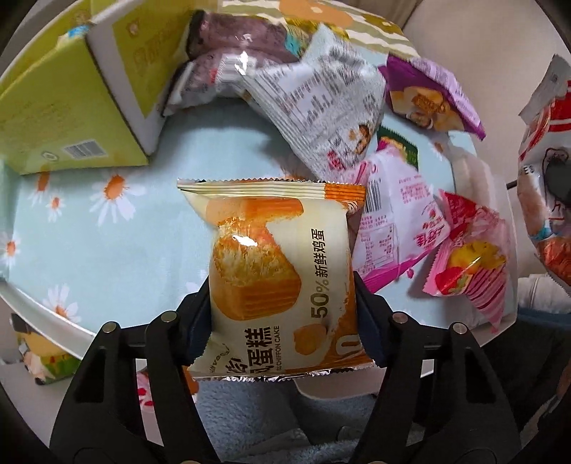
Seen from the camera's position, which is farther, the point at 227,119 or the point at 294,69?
the point at 227,119

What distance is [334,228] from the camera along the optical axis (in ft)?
0.311

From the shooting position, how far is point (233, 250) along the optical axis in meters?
0.083

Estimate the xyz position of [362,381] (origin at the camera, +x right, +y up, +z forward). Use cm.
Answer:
(5.3, -11.1, 11.6)

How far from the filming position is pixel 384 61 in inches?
9.74

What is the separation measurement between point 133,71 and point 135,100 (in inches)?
0.88

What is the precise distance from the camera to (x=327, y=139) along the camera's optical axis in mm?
149

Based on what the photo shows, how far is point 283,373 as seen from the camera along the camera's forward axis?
0.257 ft

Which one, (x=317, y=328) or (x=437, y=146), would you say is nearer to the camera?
(x=317, y=328)

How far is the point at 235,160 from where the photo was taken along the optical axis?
0.170 m

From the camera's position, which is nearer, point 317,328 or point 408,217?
point 317,328

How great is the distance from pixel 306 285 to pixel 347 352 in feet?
0.126

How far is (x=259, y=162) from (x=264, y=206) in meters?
0.090

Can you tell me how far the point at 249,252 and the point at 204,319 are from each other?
0.033m

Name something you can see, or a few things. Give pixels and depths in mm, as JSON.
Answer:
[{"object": "light blue daisy cloth", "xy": [107, 222], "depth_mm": 136}, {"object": "white bag", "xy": [320, 107], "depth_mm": 136}]

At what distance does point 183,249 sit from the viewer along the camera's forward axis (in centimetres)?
14.0

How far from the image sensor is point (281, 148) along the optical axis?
0.583 feet

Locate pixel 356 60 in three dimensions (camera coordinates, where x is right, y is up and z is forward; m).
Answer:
(0.053, 0.121, 0.126)
